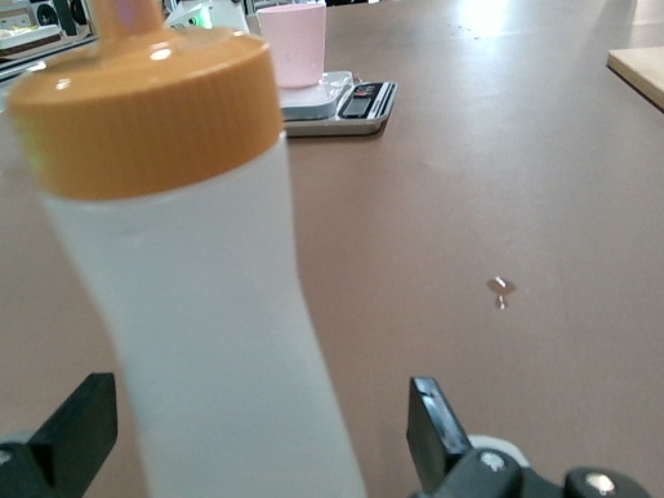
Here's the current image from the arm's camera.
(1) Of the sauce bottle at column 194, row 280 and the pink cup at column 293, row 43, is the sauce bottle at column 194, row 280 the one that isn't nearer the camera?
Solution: no
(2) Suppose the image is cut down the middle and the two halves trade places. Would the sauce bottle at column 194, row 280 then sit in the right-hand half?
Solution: yes
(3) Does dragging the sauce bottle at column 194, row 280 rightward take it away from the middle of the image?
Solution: no
